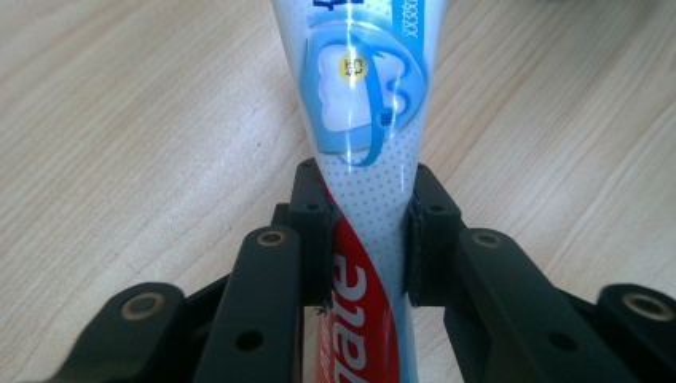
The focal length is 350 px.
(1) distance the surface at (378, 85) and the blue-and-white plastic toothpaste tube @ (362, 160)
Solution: Around 17 millimeters
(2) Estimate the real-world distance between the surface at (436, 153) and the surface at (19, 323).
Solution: Around 195 millimeters
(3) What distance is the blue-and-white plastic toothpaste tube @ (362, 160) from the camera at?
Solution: Around 80 millimeters
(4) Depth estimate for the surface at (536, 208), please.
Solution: Around 173 millimeters
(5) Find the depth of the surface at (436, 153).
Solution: Around 167 millimeters
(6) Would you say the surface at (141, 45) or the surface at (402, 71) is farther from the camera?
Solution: The surface at (141, 45)
